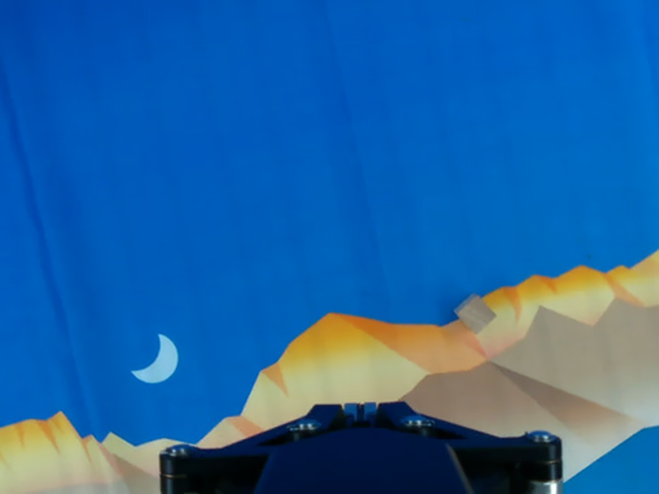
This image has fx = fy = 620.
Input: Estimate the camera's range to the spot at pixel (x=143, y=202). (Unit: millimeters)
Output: 458 mm.
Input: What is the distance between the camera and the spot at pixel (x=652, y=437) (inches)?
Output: 16.9 in.
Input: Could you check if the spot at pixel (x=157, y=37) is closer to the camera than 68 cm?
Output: Yes.
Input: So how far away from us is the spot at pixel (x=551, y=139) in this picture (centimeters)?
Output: 43.3 cm.
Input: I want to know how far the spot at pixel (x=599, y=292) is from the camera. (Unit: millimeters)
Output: 431 mm.
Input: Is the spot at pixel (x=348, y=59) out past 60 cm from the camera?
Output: No.
